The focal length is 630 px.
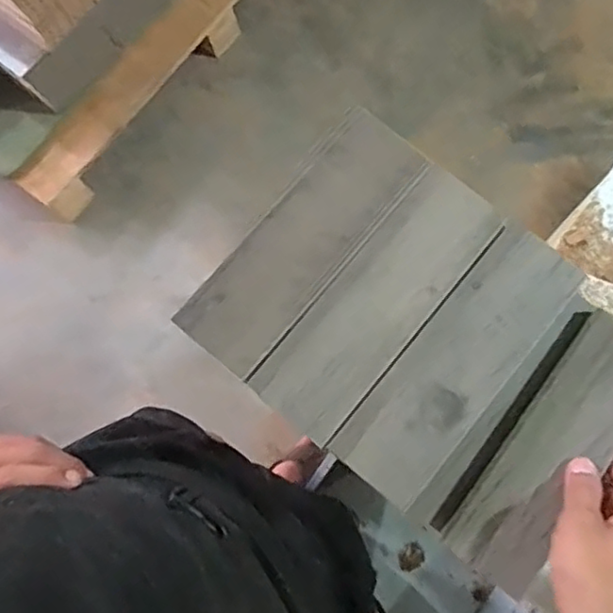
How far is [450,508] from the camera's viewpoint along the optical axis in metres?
0.437

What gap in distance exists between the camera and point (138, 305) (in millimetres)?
1414

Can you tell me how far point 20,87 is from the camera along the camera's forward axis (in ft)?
4.589

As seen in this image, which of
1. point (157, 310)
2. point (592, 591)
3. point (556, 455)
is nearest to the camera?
point (592, 591)

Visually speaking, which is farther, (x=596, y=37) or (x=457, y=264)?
(x=596, y=37)

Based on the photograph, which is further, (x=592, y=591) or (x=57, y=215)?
(x=57, y=215)

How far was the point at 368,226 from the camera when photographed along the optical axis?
43.4 cm

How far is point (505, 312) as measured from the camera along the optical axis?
16.23 inches

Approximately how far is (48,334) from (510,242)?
4.085ft

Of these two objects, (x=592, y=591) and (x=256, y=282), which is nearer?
(x=592, y=591)

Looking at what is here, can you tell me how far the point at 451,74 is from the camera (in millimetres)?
1415

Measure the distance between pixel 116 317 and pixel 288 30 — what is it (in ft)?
2.464

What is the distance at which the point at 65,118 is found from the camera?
1453 mm

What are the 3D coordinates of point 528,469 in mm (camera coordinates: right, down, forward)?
(154, 113, 422)

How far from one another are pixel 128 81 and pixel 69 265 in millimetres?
433

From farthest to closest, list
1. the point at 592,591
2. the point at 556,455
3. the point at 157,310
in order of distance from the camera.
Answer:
the point at 157,310, the point at 556,455, the point at 592,591

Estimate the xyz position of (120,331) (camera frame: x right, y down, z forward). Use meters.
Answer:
(-0.392, 0.054, 1.398)

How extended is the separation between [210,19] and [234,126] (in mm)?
241

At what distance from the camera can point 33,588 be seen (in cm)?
29.0

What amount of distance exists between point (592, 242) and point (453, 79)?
2.375 feet

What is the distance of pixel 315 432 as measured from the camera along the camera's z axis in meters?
0.414

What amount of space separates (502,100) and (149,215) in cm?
84.3

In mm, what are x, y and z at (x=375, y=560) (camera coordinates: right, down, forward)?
(83, 300, 739)
